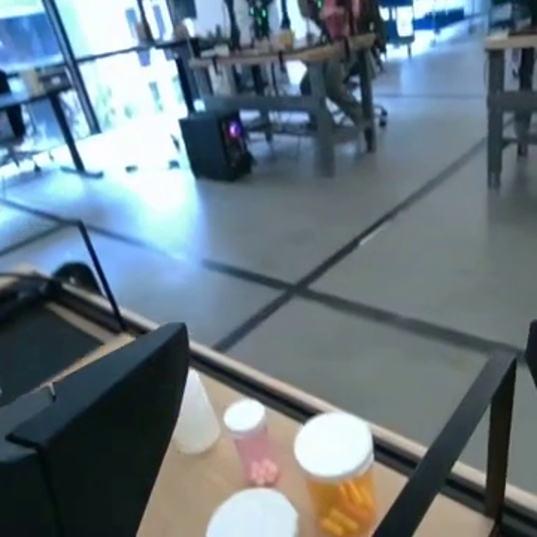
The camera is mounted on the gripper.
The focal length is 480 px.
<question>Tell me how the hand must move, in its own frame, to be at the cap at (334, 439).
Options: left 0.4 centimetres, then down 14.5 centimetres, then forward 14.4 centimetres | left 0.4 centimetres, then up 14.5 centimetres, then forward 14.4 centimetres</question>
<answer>left 0.4 centimetres, then down 14.5 centimetres, then forward 14.4 centimetres</answer>
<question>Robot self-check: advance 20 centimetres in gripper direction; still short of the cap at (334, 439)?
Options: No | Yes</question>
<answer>No</answer>
